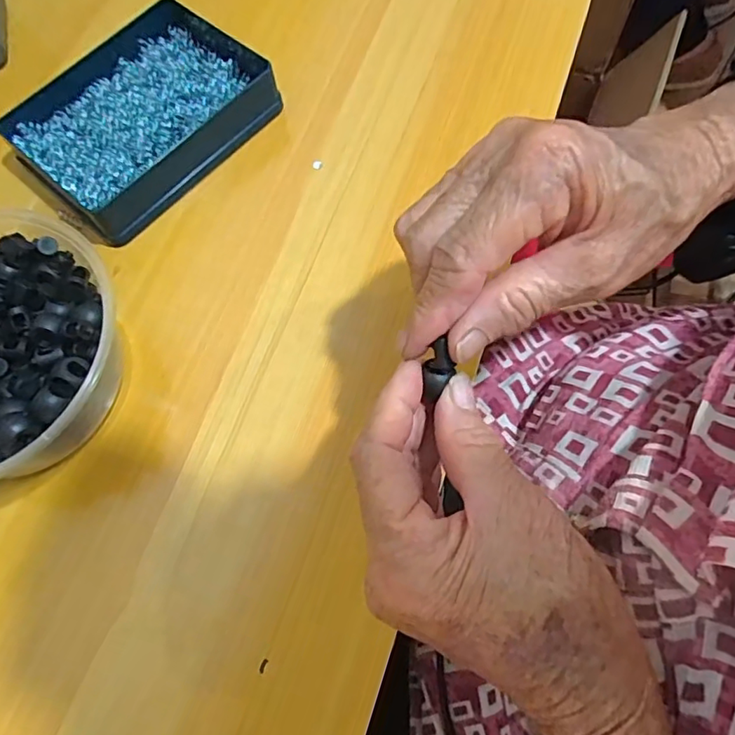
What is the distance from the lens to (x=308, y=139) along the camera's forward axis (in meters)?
0.364

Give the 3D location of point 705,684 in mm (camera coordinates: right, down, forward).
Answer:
(117, 110, 198)

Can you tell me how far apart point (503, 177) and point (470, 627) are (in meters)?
0.145

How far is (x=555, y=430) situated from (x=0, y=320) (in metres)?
0.286

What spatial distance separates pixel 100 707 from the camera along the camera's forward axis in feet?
0.794

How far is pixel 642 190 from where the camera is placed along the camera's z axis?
0.632ft

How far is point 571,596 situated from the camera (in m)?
0.175

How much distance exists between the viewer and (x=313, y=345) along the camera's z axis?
307 millimetres

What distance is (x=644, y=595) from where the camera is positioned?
219 mm

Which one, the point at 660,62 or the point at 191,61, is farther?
the point at 660,62

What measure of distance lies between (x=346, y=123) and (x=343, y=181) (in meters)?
0.044

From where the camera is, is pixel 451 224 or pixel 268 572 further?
pixel 268 572

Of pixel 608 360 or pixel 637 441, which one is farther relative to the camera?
pixel 608 360

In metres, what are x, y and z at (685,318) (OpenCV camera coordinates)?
(0.191, -0.030, 0.343)

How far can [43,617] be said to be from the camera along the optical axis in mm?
260

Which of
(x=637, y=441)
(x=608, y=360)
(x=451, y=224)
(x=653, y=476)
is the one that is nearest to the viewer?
(x=451, y=224)

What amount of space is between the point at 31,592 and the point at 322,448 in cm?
15.6

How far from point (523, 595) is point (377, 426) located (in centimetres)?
7.0

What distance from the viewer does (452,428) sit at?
20.9 centimetres

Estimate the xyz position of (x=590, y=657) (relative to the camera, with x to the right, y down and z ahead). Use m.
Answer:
(0.067, 0.087, 0.171)

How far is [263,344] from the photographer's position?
310 millimetres

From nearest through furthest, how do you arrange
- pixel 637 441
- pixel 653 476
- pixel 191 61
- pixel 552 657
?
1. pixel 552 657
2. pixel 653 476
3. pixel 637 441
4. pixel 191 61

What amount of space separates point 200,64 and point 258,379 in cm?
22.6
